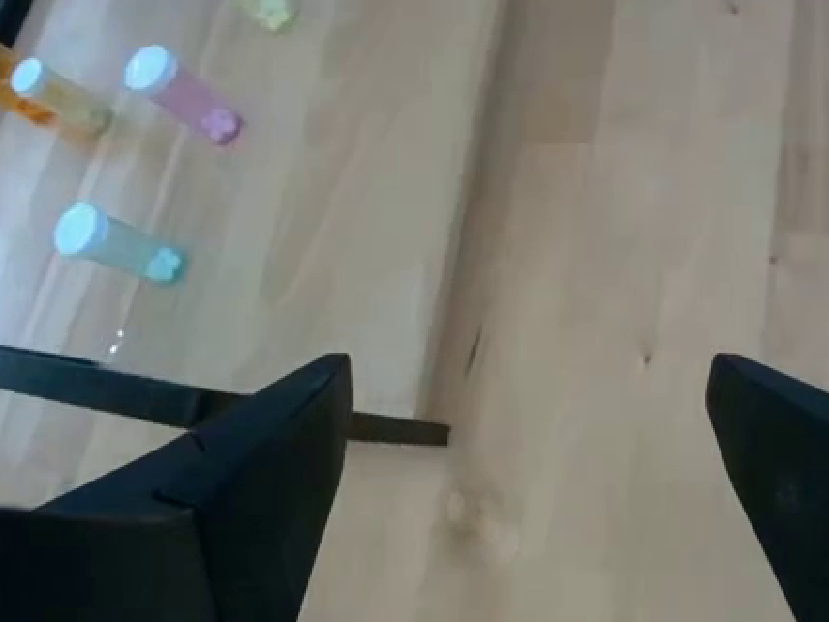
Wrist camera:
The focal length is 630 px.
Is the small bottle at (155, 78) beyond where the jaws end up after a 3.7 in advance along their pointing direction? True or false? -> true
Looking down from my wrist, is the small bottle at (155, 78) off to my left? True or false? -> true
